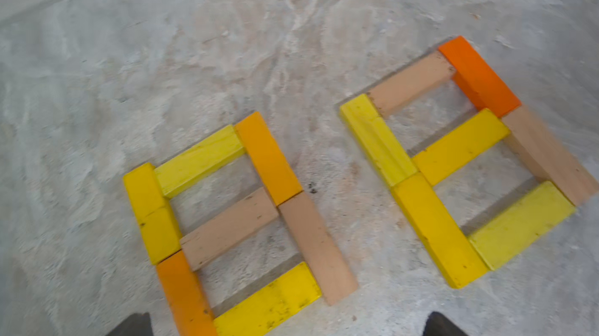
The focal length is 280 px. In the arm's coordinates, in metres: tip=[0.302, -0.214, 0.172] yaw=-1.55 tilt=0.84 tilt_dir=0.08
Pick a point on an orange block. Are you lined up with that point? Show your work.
Orange block: pixel (188, 304)
Going straight down, the gripper lands at: (300, 296)
Error right in the image ≈ -0.094 m
Error up in the image ≈ -0.006 m
Image right, in the arm's axes = (cos(yaw), sin(yaw)) = (cos(-1.55), sin(-1.55)) = (0.021, -1.000)
Image up, in the arm's axes = (-sin(yaw), cos(yaw)) = (1.000, 0.021)
Move = error right × image right + error up × image up = -0.094 × (0.021, -1.000) + (-0.006) × (1.000, 0.021) = (-0.008, 0.094) m
Goal = tip + move = (0.302, -0.214) + (-0.008, 0.094) = (0.294, -0.120) m
Distance to move = √((-0.008)² + 0.094²) = 0.094 m
Lined up (within 0.02 m)? 0.094 ≥ 0.02, so no
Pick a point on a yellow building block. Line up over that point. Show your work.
Yellow building block: pixel (477, 135)
Going straight down, the gripper lands at: (300, 296)
Error right in the image ≈ 0.167 m
Error up in the image ≈ 0.127 m
Image right, in the arm's axes = (cos(yaw), sin(yaw)) = (cos(-1.55), sin(-1.55)) = (0.021, -1.000)
Image up, in the arm's axes = (-sin(yaw), cos(yaw)) = (1.000, 0.021)
Move = error right × image right + error up × image up = 0.167 × (0.021, -1.000) + 0.127 × (1.000, 0.021) = (0.131, -0.164) m
Goal = tip + move = (0.302, -0.214) + (0.131, -0.164) = (0.433, -0.378) m
Distance to move = √(0.131² + (-0.164)²) = 0.210 m
Lined up to begin with (within 0.02 m)? 0.210 ≥ 0.02, so no
